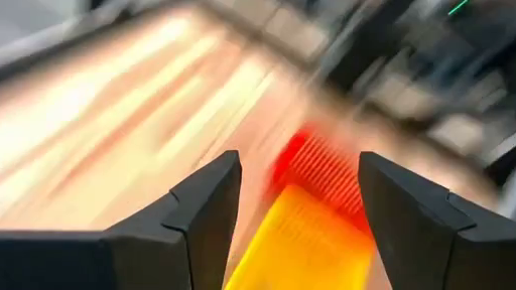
Operator: Point to a red basket.
Robot: (317, 169)
Operator: In the gripper's camera frame: up or down to point at the yellow basket located at (303, 240)?
Robot: Down.
